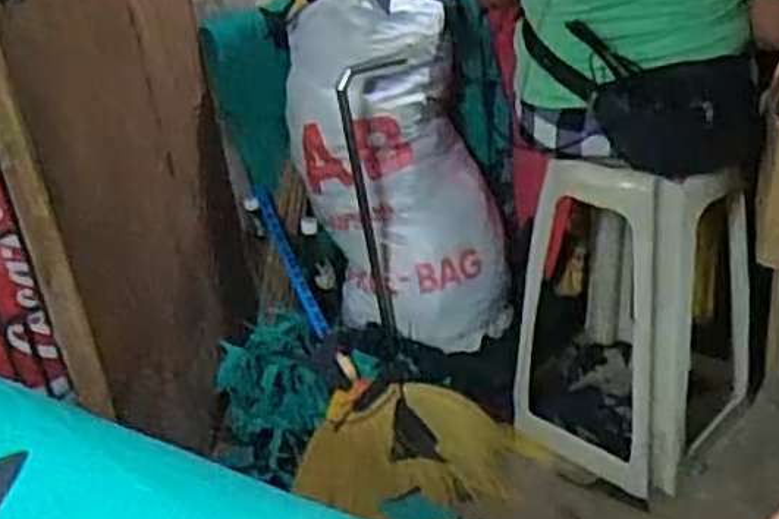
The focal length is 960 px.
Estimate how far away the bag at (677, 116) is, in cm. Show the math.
Opposite edges: (595, 120), (759, 91)
Physical size ~ 23.4 cm
Apparent size = sqrt((759 - 595)**2 + (120 - 91)**2) = 167 px
Depth = focal length * physical size / apparent size = 960 * 23.4 / 167 = 134.5 cm
